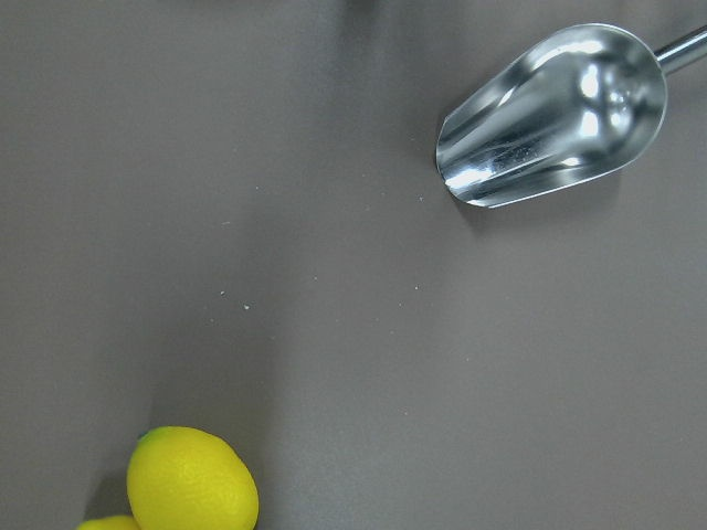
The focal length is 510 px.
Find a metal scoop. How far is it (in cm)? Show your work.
Location: (576, 109)
Edge pixels: (544, 41), (609, 171)
Size in pixels = √((609 − 544)² + (171 − 41)²) = 145 px
Real size ≈ 9.5 cm
Distance = focal length × real size ÷ size in pixels = 510 × 9.5 ÷ 145 = 33.4 cm
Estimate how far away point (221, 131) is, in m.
0.352
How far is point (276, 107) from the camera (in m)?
0.355
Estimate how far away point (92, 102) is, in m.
0.349
